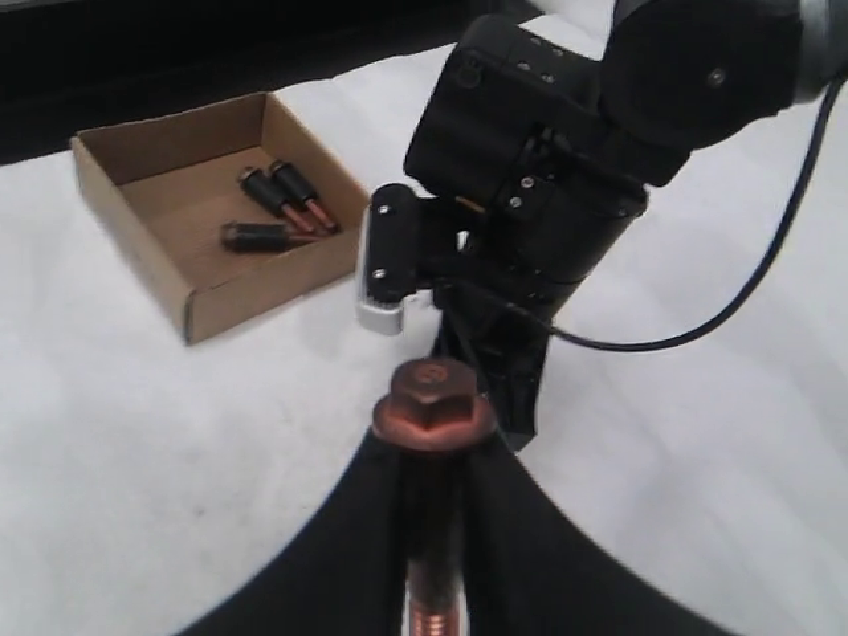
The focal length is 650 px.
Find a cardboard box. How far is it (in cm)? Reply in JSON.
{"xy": [266, 281], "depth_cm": 42.5}
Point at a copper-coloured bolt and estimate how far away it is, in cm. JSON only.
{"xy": [433, 399], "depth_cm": 10.1}
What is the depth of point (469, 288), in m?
0.31
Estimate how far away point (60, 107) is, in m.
0.54
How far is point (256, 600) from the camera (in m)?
0.07
